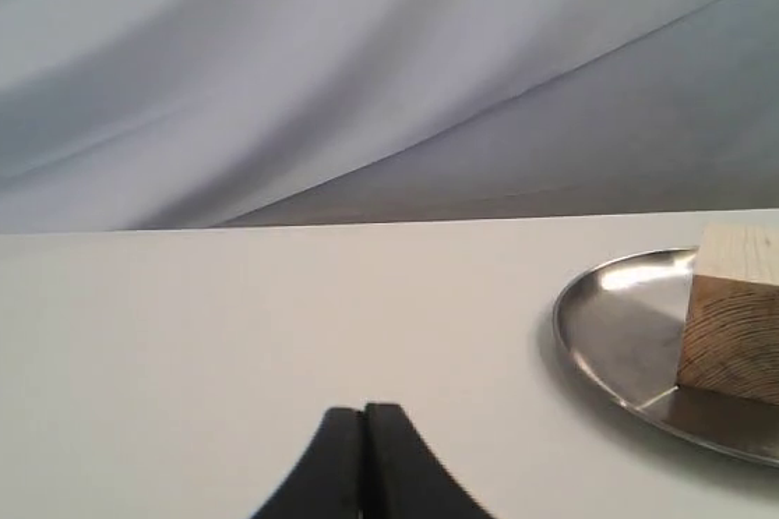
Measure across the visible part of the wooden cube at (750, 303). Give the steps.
True size ~ 10.5 cm
Edge pixels: (741, 396), (758, 228)
Size in pixels = sqrt((758 - 741)**2 + (396 - 228)**2) = 169 px
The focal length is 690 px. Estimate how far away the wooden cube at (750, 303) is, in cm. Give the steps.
Depth = focal length * true size / size in pixels = 690 * 10.5 / 169 = 42.9 cm
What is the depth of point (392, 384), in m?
0.45
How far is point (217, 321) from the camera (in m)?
0.53
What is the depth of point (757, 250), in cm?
41.3
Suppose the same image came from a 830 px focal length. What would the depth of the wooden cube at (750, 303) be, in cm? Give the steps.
Depth = focal length * true size / size in pixels = 830 * 10.5 / 169 = 51.6 cm
